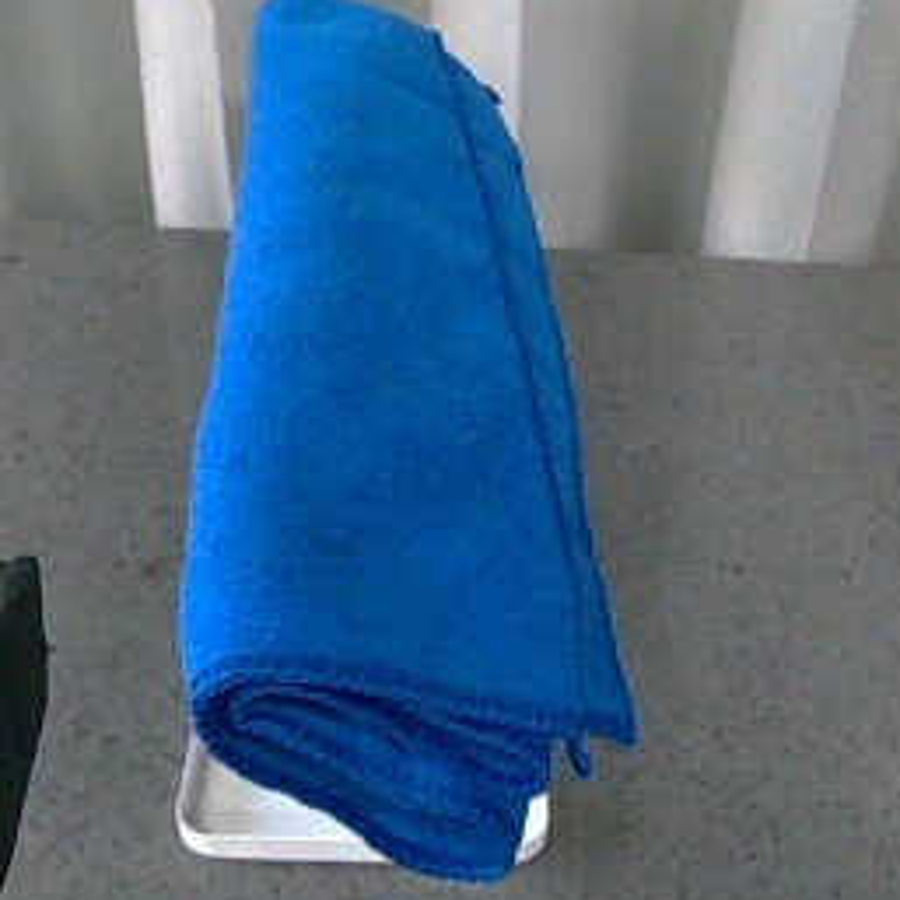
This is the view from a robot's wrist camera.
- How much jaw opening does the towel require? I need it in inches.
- A grasp on the towel requires a jaw opening of about 3.8 inches.
